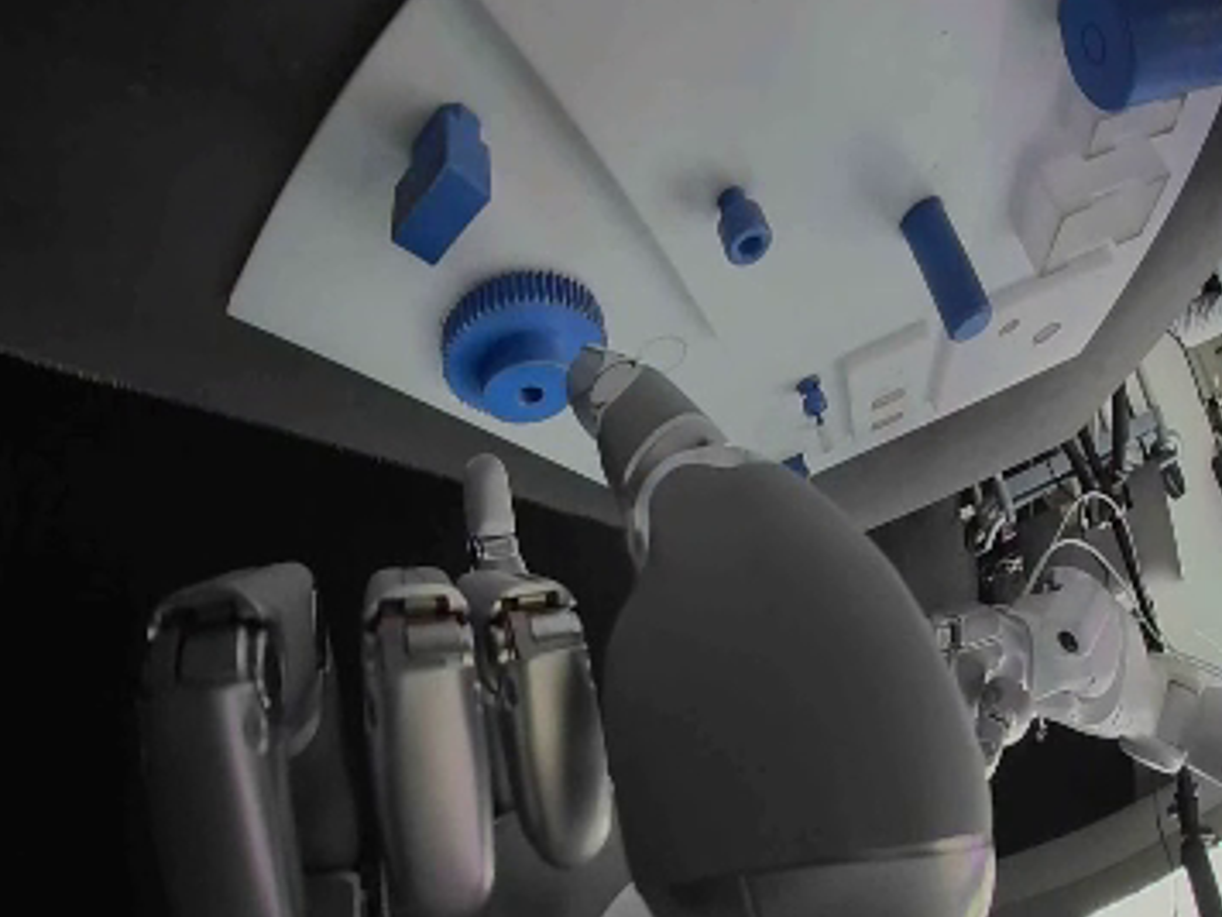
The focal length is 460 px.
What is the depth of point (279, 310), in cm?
11.7
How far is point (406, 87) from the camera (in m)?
0.078
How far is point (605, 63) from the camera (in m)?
0.074
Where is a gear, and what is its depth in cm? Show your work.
Position in the image: (516, 345)
Edge pixels: (477, 410), (554, 277)
Apparent size = √((554 − 477)² + (410 − 277)²) = 154 px
Real size ≈ 4.5 cm
Distance from the camera = focal length × real size ÷ apparent size = 460 × 4.5 ÷ 154 = 13.4 cm
